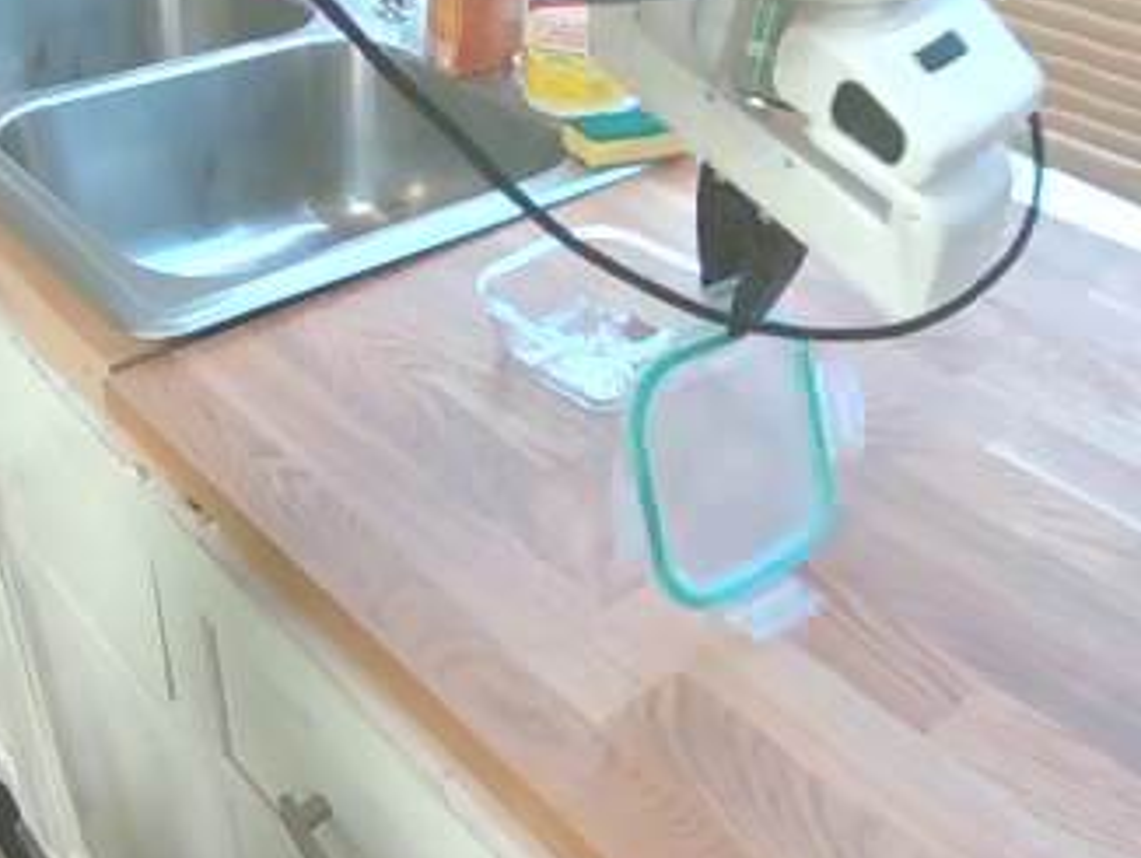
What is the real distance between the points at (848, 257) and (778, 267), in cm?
6.1
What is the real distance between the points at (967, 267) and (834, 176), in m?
0.059
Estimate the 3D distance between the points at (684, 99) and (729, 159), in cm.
3.1
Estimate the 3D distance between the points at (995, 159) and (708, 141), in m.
0.125
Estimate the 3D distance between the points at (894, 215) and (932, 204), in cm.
3.3
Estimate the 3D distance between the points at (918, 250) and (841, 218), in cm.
3.7
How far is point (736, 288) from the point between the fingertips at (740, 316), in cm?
3.3
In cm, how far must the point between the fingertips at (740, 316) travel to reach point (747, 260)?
5.2
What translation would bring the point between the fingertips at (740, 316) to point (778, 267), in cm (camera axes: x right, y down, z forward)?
0.8, -2.2, -5.5
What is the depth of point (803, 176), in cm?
52.8
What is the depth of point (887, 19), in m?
0.457
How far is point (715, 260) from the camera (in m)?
0.617
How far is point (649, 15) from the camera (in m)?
0.564
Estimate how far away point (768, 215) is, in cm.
57.0
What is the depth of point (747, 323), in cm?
62.8
